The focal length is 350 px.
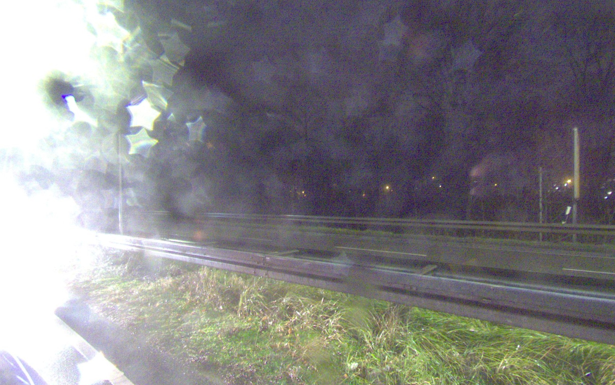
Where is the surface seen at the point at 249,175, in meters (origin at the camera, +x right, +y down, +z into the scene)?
(-8.25, -2.31, 49.38)

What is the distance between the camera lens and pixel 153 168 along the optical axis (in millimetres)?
33720

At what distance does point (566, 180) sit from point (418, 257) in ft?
21.4

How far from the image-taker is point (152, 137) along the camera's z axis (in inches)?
2856

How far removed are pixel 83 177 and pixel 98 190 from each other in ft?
9.13

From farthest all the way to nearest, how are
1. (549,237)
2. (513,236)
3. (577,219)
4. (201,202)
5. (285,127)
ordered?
1. (285,127)
2. (201,202)
3. (513,236)
4. (549,237)
5. (577,219)

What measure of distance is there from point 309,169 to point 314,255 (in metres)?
40.5

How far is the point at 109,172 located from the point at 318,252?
55544mm

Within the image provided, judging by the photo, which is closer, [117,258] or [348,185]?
[117,258]

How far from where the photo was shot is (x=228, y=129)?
54263 millimetres

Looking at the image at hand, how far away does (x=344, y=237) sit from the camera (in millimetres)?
15580

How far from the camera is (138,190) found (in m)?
58.2

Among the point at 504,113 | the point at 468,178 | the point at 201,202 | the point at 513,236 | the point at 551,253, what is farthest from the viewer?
the point at 201,202

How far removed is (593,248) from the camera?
408 inches

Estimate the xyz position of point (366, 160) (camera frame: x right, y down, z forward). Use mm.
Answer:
(6232, -3339, 37154)

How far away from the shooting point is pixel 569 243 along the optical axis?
1101 cm

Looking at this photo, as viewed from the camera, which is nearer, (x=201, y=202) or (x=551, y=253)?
(x=551, y=253)

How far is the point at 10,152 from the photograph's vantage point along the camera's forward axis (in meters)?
18.6

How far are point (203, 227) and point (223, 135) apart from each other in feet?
95.8

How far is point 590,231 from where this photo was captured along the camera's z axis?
35.1ft

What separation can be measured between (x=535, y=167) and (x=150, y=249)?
1291cm

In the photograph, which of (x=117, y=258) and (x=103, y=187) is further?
(x=103, y=187)

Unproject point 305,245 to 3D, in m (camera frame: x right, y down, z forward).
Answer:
(-0.06, 1.75, 11.88)
